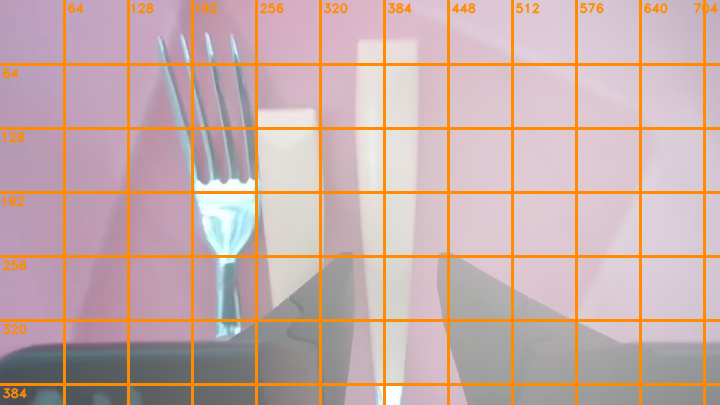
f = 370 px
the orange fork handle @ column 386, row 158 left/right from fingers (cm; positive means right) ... -0.3
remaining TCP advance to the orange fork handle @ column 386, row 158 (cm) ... 0.8
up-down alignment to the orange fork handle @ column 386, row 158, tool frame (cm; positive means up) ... 3.2
